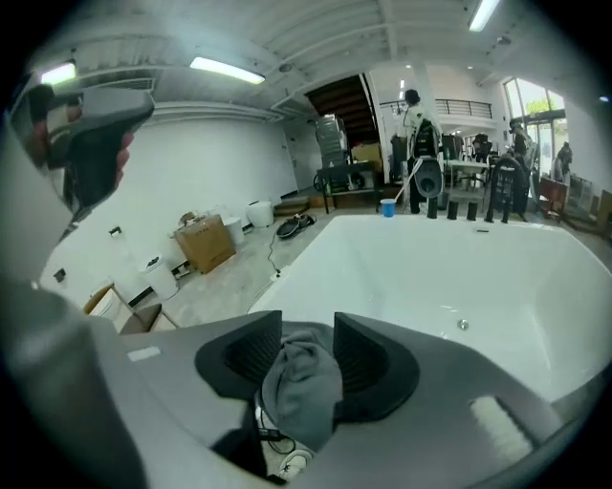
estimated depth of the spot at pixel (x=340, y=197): 2.8m
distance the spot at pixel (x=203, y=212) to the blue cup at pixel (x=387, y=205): 2.7m
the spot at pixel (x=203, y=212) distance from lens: 2.2m
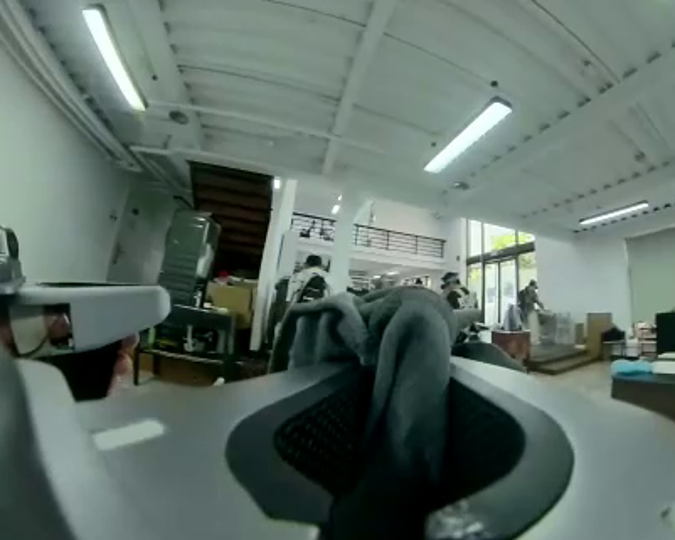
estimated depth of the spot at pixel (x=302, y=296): 2.3m
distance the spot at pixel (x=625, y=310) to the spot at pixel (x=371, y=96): 5.7m
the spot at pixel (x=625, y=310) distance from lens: 2.9m
